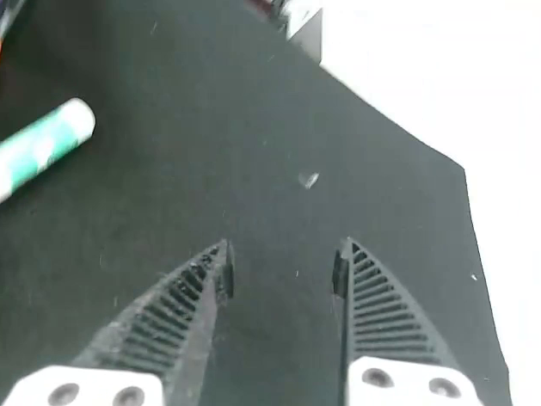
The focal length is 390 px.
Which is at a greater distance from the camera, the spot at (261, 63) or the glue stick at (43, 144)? The spot at (261, 63) lies farther out.
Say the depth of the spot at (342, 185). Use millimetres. I'd estimate 373 millimetres.
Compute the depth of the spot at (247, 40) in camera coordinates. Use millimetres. 378 millimetres from the camera.
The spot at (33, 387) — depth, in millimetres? The camera is 74 millimetres from the spot at (33, 387).
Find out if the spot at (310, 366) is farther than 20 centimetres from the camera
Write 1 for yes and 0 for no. 1
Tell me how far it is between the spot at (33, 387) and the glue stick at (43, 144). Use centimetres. It comes to 18.6 centimetres.
